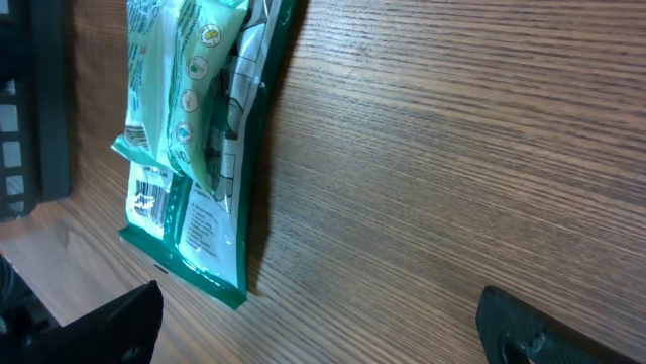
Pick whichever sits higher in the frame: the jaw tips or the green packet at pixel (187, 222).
the green packet at pixel (187, 222)
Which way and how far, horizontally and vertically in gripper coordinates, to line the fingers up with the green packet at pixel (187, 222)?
left by 0.101 m and down by 0.060 m
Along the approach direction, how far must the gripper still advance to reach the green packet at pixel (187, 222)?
0.139 m
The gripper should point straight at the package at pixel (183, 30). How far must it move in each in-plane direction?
left by 0.076 m and up by 0.072 m
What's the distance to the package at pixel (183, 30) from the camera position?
0.180 m
